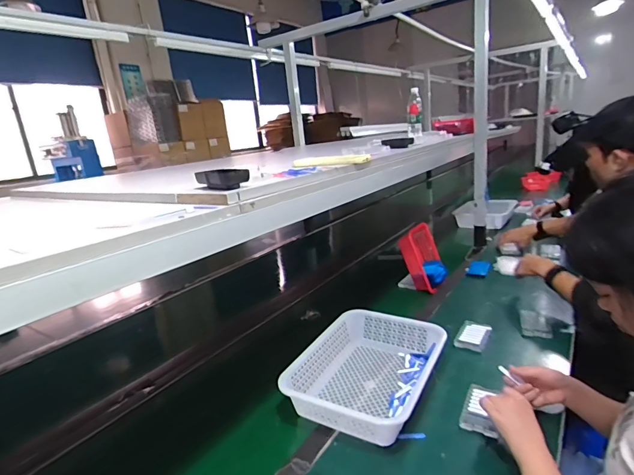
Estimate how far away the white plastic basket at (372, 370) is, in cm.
83.4
